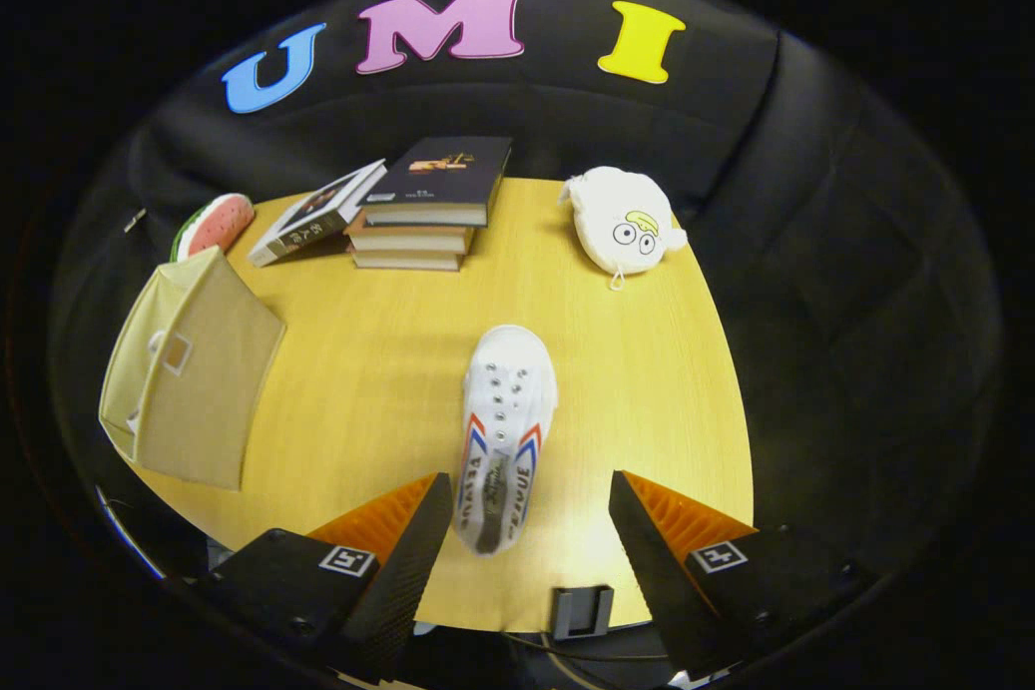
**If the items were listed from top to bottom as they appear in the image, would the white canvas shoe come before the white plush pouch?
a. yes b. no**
b

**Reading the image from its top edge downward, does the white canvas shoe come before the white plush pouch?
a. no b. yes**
a

